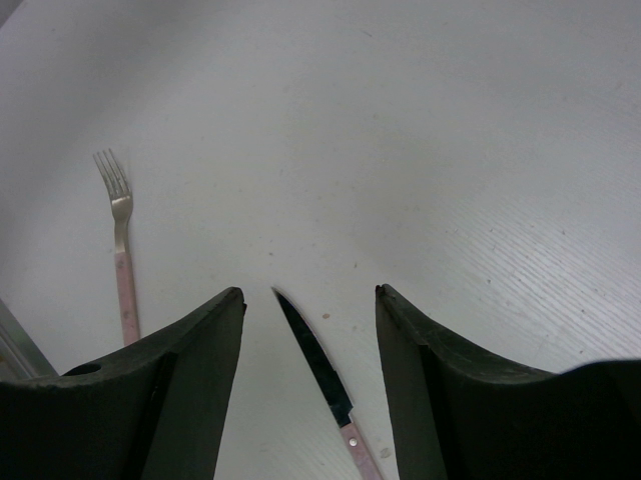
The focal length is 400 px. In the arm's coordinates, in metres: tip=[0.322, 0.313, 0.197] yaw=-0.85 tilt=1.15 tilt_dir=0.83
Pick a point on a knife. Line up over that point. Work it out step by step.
Knife: at (333, 389)
Where the gripper would land: (367, 323)
Offset right in the image: about -0.028 m
Offset up in the image: about -0.049 m
Image right, in the arm's axes = (cos(yaw), sin(yaw)) = (cos(-0.85), sin(-0.85)) = (0.660, -0.751)
Image up, in the arm's axes = (-sin(yaw), cos(yaw)) = (0.751, 0.660)
Move = offset right * image right + offset up * image up = -0.028 * (0.660, -0.751) + (-0.049) * (0.751, 0.660) = (-0.055, -0.011) m
Goal = tip + move = (0.322, 0.313) + (-0.055, -0.011) = (0.267, 0.302) m
Length of the move = sqrt((-0.055)^2 + (-0.011)^2) = 0.056 m
Already lined up (within 0.02 m)? 0.056 >= 0.02, so no
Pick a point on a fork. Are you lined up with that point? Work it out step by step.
Fork: at (116, 184)
Where the gripper would land: (367, 323)
Offset right in the image: about -0.238 m
Offset up in the image: about 0.138 m
Image right, in the arm's axes = (cos(yaw), sin(yaw)) = (cos(-0.85), sin(-0.85)) = (0.660, -0.751)
Image up, in the arm's axes = (-sin(yaw), cos(yaw)) = (0.751, 0.660)
Move = offset right * image right + offset up * image up = -0.238 * (0.660, -0.751) + 0.138 * (0.751, 0.660) = (-0.053, 0.270) m
Goal = tip + move = (0.322, 0.313) + (-0.053, 0.270) = (0.269, 0.583) m
Length of the move = sqrt((-0.053)^2 + 0.270^2) = 0.275 m
Lined up (within 0.02 m)? 0.275 >= 0.02, so no
